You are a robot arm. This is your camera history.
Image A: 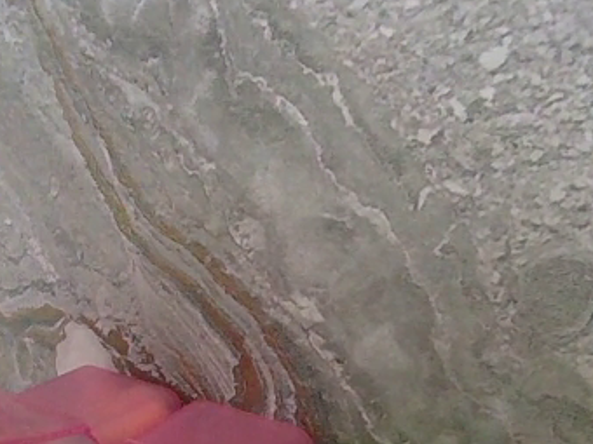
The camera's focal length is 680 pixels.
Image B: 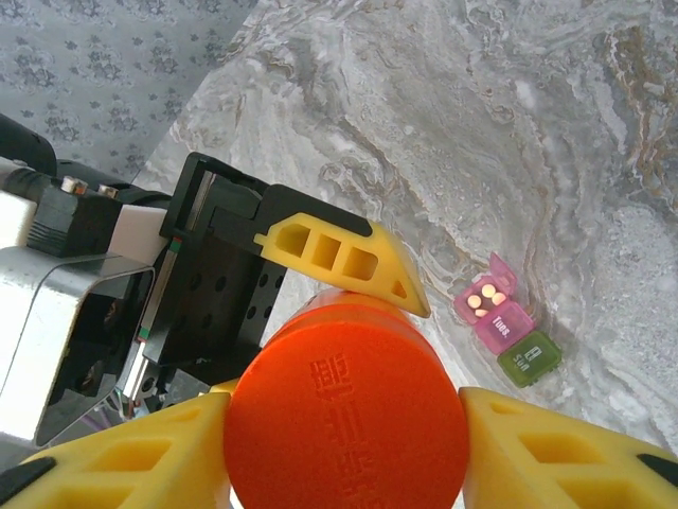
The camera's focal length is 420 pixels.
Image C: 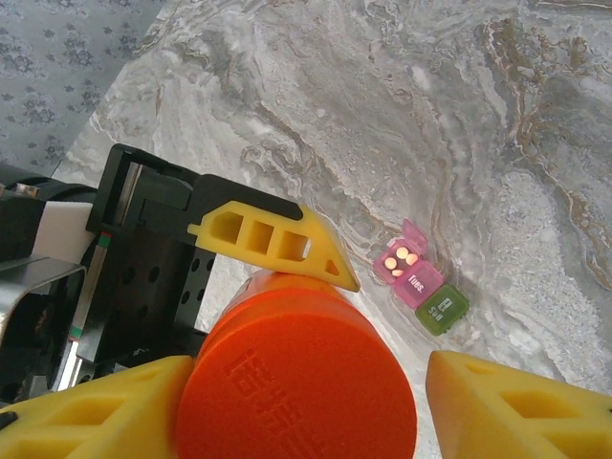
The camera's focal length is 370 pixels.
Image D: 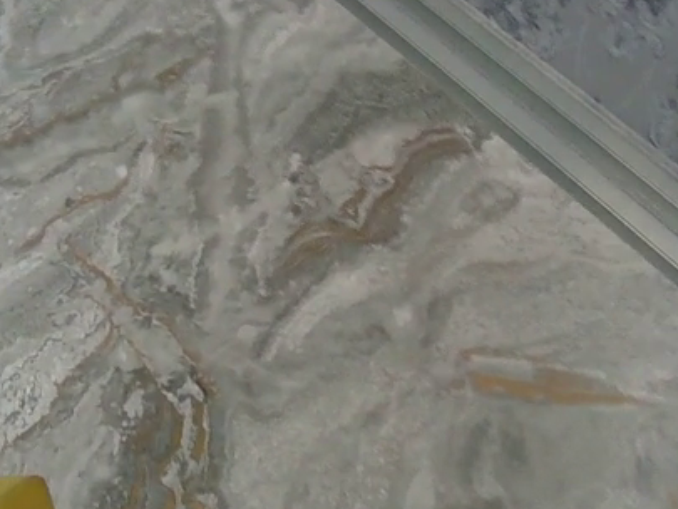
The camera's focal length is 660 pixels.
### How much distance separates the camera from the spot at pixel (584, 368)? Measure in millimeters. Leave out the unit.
192

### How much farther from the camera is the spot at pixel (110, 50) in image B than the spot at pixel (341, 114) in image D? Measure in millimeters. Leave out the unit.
353

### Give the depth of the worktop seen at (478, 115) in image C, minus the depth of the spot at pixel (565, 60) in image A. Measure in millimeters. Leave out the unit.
280

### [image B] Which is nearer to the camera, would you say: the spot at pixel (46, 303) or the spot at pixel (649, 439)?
spot at pixel (46, 303)

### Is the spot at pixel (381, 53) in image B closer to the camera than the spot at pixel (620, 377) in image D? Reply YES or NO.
NO.

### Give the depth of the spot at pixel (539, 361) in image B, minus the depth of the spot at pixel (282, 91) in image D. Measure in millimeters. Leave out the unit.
56

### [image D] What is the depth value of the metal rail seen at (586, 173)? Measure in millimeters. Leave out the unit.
238

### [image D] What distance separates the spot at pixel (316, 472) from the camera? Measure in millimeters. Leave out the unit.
189

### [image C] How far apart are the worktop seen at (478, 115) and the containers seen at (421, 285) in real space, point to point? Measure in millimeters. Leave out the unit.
177

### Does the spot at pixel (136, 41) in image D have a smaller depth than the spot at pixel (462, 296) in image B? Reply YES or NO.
YES.

